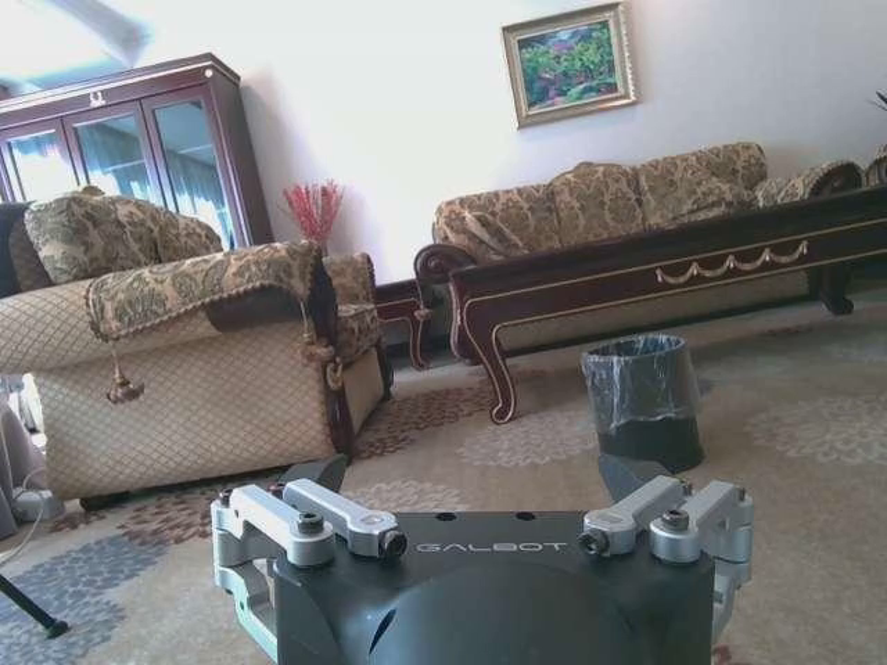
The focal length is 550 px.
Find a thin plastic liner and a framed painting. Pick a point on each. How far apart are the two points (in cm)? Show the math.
Thin plastic liner: at (639, 377), depth ≈ 110.8 cm
Framed painting: at (568, 58), depth ≈ 353.0 cm
Difference across the image ≈ 195.0 cm
Depth difference = 353.0 − 110.8 = 242.2 cm
Distance = √(difference across the image² + depth difference²) = √(195.0² + 242.2²) = 310.9 cm
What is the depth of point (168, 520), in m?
1.43
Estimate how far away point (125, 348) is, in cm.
145.2
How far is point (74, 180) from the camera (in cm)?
331.5
